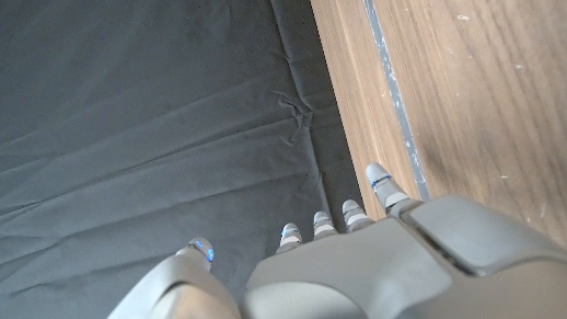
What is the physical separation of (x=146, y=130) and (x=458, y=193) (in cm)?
56.7

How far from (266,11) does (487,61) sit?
1.708 ft

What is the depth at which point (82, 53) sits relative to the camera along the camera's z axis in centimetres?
59.9

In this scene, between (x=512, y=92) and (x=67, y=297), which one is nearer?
(x=512, y=92)

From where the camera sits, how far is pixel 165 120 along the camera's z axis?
539 millimetres

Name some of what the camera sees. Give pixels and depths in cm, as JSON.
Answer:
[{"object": "dark curtain", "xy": [138, 115], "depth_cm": 54.9}]

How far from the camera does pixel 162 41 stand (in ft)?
1.893

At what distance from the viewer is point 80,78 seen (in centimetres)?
58.6

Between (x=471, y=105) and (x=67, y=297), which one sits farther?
(x=67, y=297)

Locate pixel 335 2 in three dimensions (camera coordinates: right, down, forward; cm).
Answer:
(7.8, -21.3, 37.7)

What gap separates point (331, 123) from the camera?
50.2 centimetres

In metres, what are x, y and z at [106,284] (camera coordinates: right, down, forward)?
(-0.359, 0.234, 0.485)

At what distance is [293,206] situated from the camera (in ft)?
1.571

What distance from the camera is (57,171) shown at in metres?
0.546

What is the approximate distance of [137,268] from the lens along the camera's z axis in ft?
1.592

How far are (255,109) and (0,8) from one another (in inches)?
28.52

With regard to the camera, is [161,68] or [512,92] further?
[161,68]
